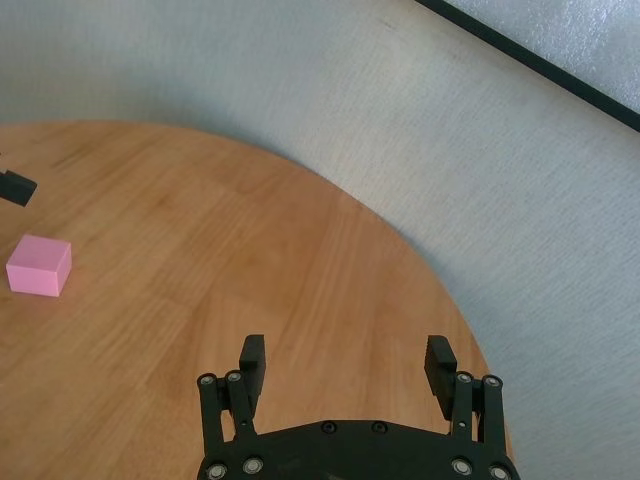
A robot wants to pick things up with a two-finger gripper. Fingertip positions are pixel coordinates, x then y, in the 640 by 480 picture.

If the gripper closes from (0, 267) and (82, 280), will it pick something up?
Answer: Yes

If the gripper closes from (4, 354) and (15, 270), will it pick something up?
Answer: No

